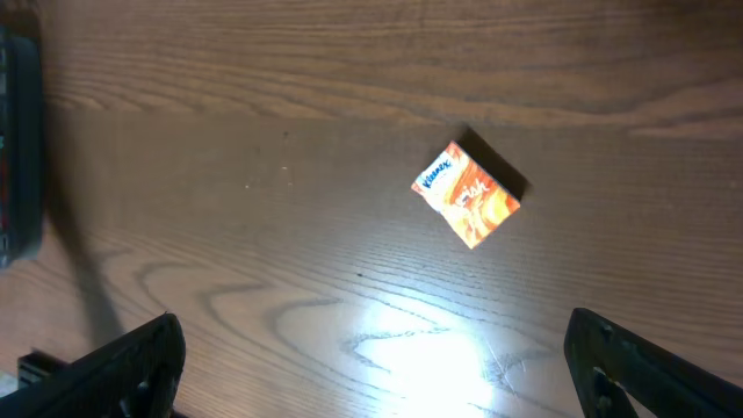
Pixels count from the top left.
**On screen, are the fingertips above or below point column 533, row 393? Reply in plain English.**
The fingertips appear above point column 533, row 393 in the picture.

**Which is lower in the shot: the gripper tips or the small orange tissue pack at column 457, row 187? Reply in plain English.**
In the shot, the gripper tips appear lower than the small orange tissue pack at column 457, row 187.

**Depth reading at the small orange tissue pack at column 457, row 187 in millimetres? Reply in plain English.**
Seen from the camera, the small orange tissue pack at column 457, row 187 lies at a depth of 295 mm.

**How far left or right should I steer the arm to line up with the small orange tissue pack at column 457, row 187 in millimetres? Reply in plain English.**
The lateral move that lines the hand up with the small orange tissue pack at column 457, row 187 is 69 mm right.

